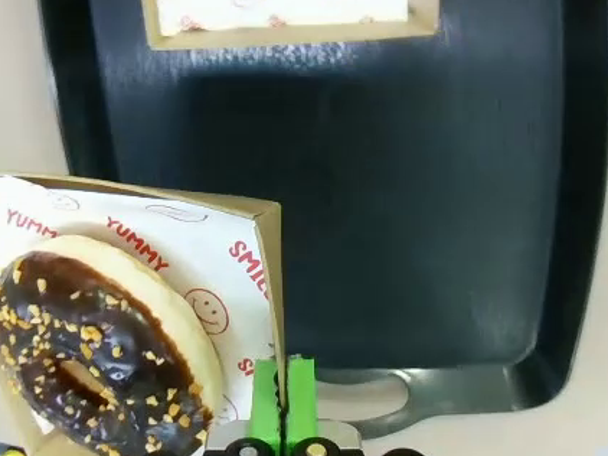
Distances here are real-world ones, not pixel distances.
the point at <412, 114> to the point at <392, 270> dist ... 9.0 cm.
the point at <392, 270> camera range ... 29.7 cm.
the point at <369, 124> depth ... 26.6 cm.
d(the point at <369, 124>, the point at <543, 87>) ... 9.5 cm.
